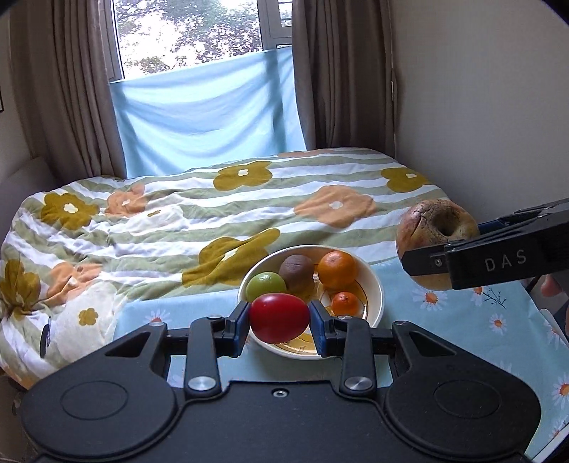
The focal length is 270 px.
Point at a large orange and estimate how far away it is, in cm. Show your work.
Location: (336, 270)
Endpoints: (320, 281), (353, 258)
Size in the image = sqrt((353 - 320)^2 + (281 - 258)^2) = 40 px
Physical size ≈ 5.7 cm
Distance = focal length * physical size / size in the image = 270 * 5.7 / 40 = 38.5 cm
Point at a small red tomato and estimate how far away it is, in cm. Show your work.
Location: (279, 317)
Endpoints: (279, 293), (279, 343)
Size in the image = 343 - 293 = 50 px
Physical size ≈ 2.6 cm
Distance = focal length * physical size / size in the image = 270 * 2.6 / 50 = 14.0 cm
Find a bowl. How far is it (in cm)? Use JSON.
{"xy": [368, 288], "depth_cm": 36.1}
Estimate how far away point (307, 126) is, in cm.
138.9
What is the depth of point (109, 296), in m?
0.656
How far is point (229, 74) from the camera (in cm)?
123.8
